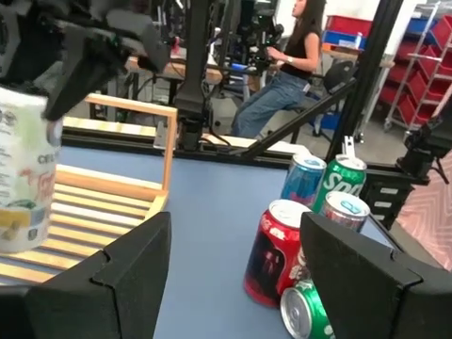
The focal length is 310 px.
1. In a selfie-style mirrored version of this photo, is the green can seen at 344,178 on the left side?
yes
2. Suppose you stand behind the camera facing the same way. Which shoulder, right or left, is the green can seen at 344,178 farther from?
left
